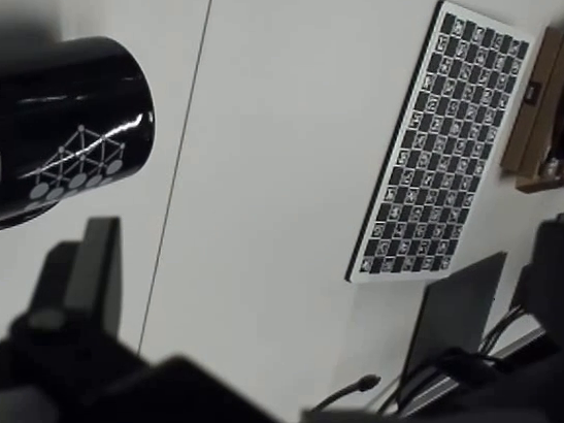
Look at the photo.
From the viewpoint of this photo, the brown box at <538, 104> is 37.8 inches away.
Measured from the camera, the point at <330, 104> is 25.8 inches away.
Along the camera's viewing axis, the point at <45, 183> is 13.5 inches out.
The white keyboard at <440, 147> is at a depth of 32.7 inches.
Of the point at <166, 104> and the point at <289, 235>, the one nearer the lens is the point at <166, 104>.
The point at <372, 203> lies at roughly 30.6 inches from the camera.
